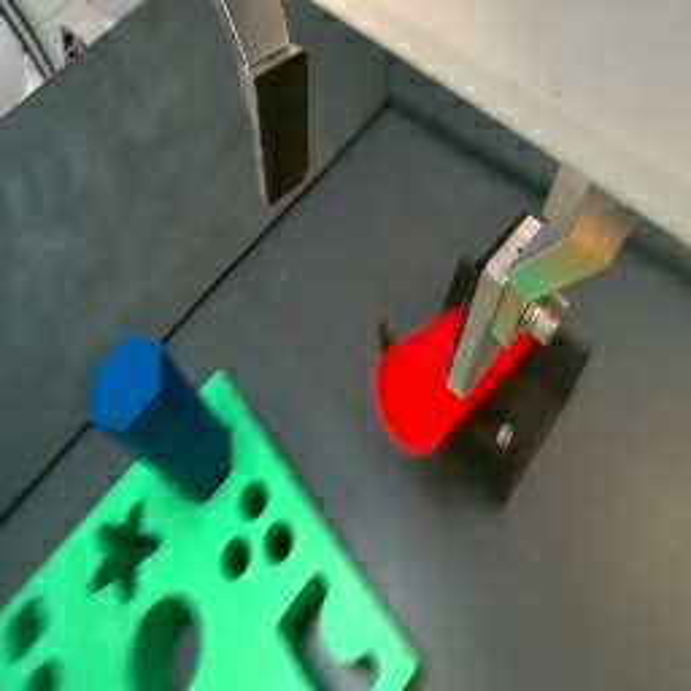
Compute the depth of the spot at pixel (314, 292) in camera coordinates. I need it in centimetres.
44.1 centimetres

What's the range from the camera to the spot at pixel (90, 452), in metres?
0.420 metres

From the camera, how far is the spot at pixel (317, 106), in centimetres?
49.5 centimetres

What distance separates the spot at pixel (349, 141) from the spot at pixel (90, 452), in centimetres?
38.7 centimetres

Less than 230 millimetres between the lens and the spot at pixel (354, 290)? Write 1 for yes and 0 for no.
0

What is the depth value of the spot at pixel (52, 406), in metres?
0.417 metres

